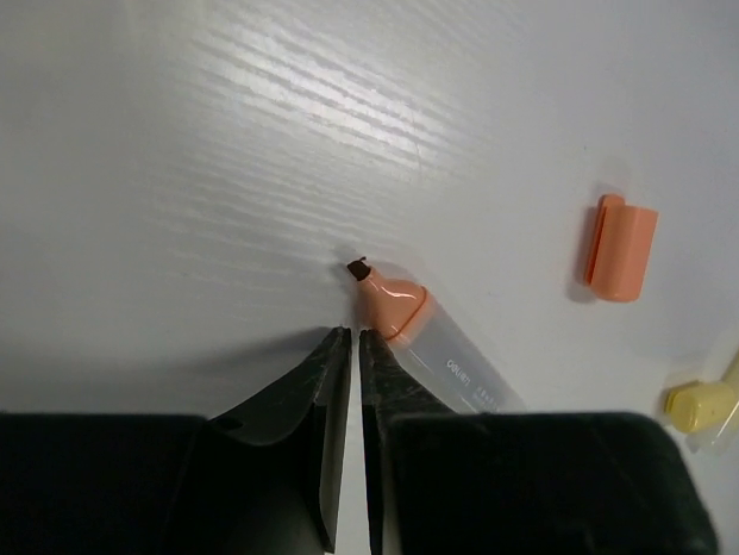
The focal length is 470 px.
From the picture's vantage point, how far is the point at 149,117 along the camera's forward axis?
4.40 inches

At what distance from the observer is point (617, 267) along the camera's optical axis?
0.189 metres

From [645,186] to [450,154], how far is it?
0.112 meters

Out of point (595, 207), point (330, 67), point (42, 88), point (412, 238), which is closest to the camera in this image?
point (42, 88)

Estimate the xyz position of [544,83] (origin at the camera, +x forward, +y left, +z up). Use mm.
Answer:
(171, -64, 71)

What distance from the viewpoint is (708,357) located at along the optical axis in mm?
270

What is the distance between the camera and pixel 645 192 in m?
0.211

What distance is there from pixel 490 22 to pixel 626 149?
8.9 centimetres

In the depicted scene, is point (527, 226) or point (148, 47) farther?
point (527, 226)

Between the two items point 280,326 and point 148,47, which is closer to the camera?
point 148,47

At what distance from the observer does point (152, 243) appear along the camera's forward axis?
117 millimetres

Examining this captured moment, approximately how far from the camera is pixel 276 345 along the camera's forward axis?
138mm

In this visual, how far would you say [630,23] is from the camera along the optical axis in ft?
0.613

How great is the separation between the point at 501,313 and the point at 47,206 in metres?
0.149

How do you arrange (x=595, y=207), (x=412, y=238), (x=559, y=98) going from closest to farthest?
(x=412, y=238), (x=559, y=98), (x=595, y=207)

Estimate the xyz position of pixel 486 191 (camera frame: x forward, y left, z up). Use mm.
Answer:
(167, -42, 31)

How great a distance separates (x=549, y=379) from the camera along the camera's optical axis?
0.203 m

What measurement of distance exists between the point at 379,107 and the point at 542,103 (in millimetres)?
70

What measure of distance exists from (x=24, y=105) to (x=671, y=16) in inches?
9.33

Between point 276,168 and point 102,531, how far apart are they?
110 mm

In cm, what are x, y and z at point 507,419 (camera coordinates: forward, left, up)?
(3.5, -1.0, -1.1)

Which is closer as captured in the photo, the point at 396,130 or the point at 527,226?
the point at 396,130

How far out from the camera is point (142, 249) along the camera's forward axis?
11.6 cm
